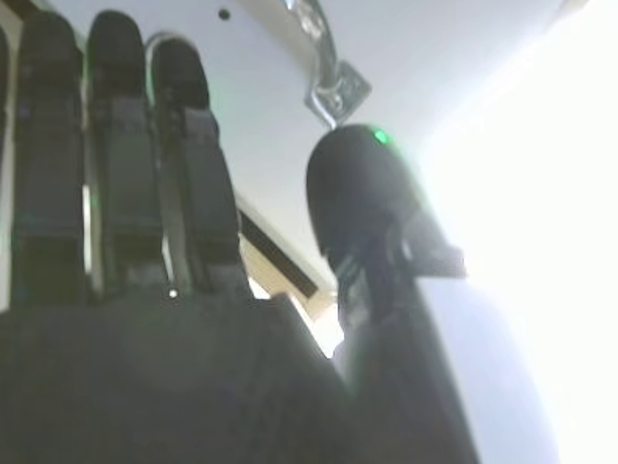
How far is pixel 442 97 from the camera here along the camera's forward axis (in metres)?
0.275

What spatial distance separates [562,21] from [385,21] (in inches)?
4.56

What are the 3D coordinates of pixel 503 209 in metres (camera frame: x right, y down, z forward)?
(0.191, -0.022, 0.519)

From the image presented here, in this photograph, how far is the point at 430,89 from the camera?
0.893 ft

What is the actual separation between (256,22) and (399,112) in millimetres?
87

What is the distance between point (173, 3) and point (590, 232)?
49.6 cm

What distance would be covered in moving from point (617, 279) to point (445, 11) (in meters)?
0.410

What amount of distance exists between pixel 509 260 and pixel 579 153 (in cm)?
13.8

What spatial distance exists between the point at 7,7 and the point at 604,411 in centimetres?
63.7

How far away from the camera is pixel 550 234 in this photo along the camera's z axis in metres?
0.535

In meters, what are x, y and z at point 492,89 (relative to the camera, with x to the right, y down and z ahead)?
(0.100, -0.078, 0.286)

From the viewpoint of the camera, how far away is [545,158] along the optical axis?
1.751 ft

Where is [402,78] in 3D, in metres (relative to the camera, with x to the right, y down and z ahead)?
(0.048, -0.079, 0.266)

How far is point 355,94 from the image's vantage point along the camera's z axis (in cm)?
24.1

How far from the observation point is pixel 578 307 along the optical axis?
0.544 meters

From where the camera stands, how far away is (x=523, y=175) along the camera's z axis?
52.6 cm

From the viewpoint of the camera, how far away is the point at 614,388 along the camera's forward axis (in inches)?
21.86

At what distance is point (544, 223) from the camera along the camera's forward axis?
53.3 centimetres
